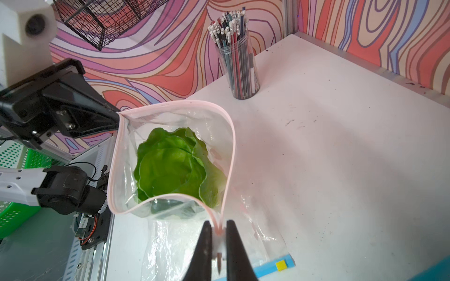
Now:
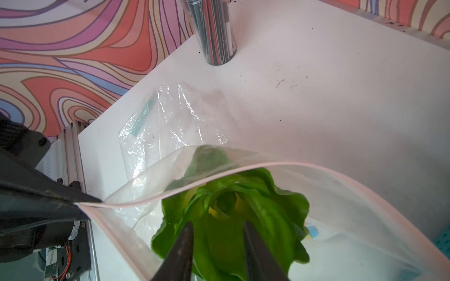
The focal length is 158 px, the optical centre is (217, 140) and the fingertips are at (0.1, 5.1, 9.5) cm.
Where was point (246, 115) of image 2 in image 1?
[255, 144]
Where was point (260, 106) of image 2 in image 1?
[268, 139]
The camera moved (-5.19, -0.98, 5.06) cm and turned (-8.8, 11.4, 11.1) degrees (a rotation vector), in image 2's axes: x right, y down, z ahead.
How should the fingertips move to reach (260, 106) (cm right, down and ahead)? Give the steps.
Match in image 1: (268, 139)
Lens distortion: small
Without the rotation = (268, 139) rotated by (8.8, -11.4, -11.1) degrees = (232, 109)
Parallax in x = 232 − 260 = -28 px
Pixels from centre = 232 − 217 = 15 px
Depth = (focal length × move right − pixels from centre × move ahead) / parallax = (158 × (-5.19) − 15 × 5.06) / (-28) = (-820.02 − 75.9) / (-28) = -895.92 / (-28) = 32.0 cm
Right of the camera ≈ 8.8 cm
Down from the camera ≈ -6.4 cm
Offset = (right, down, depth) − fingertips = (8.8, -6.4, 32.0) − (0.1, 5.1, 9.5) = (8.7, -11.5, 22.5) cm
If I closed now, would that point be between the fingertips? no
